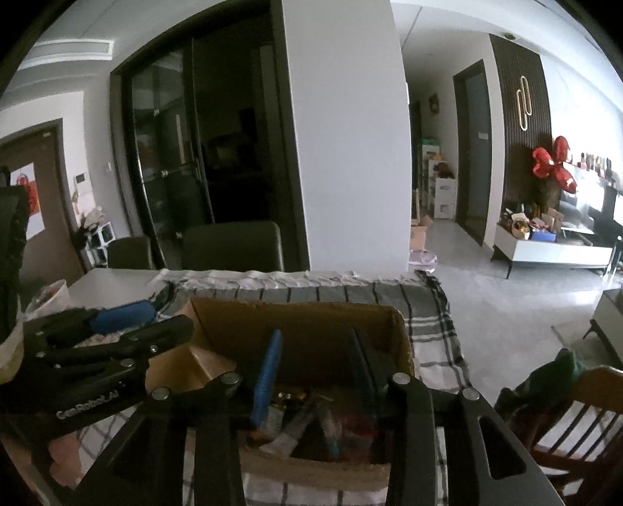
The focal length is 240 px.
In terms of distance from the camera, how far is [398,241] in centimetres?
131.3

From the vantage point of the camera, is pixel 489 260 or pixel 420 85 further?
pixel 420 85

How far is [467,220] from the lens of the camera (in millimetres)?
2655

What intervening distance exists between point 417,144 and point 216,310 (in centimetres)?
398.0

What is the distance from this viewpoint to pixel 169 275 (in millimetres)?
652

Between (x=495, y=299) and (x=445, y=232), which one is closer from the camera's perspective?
(x=495, y=299)

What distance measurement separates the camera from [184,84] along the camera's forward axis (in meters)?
1.084

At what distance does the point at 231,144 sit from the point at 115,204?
1213mm

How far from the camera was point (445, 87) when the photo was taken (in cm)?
235.5

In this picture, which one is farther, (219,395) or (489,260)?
(489,260)

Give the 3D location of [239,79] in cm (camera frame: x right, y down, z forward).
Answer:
(-48.8, -120.8, 113.3)

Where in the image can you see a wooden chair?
[576,420]

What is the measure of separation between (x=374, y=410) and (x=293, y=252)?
1493mm

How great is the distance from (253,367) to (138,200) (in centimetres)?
214.6

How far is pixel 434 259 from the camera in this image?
1.531 m

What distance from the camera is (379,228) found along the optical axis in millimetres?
1292

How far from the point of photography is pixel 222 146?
53.13 inches

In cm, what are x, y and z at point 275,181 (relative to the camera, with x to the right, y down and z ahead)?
(-24.8, -54.2, 141.7)

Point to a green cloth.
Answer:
(561, 370)
